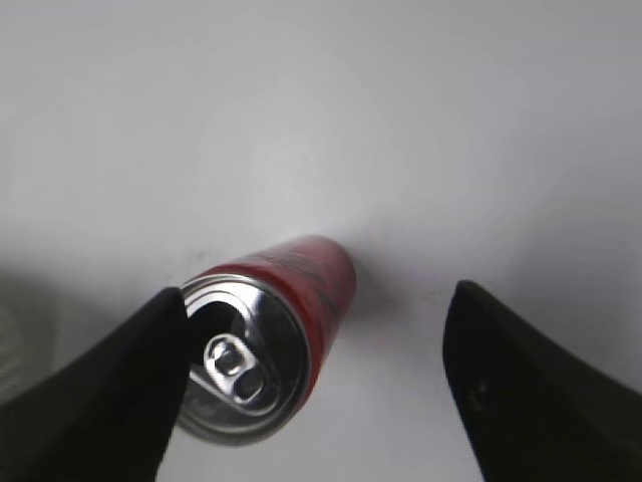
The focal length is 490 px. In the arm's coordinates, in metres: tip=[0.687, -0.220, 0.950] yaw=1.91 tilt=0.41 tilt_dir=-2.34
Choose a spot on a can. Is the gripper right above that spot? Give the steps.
Can: pixel (263, 336)
Spot straight below the gripper: (332, 304)
Error right in the image ≈ -0.016 m
Error up in the image ≈ -0.005 m
Image right, in the arm's axes = (cos(yaw), sin(yaw)) = (cos(1.91), sin(1.91)) = (-0.333, 0.943)
Image up, in the arm's axes = (-sin(yaw), cos(yaw)) = (-0.943, -0.333)
Move = error right × image right + error up × image up = -0.016 × (-0.333, 0.943) + (-0.005) × (-0.943, -0.333) = (0.010, -0.013) m
Goal = tip + move = (0.687, -0.220) + (0.010, -0.013) = (0.697, -0.233) m
Length of the move = √(0.010² + (-0.013)²) = 0.016 m
Lined up (within 0.02 m)? 0.016 < 0.02, so yes
